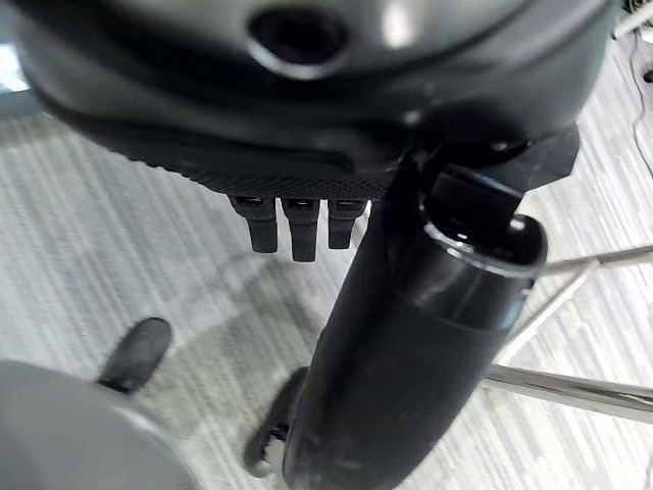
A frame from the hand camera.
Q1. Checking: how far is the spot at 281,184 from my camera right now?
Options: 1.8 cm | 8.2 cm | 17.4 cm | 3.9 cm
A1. 8.2 cm

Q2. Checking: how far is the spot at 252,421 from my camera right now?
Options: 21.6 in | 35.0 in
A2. 21.6 in

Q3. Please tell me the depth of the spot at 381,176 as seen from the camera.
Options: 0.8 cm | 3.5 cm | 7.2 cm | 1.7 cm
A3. 7.2 cm

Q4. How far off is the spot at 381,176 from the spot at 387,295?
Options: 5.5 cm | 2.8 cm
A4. 2.8 cm

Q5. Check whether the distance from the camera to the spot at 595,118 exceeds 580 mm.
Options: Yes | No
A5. Yes

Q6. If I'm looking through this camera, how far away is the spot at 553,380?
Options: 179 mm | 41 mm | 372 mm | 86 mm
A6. 372 mm

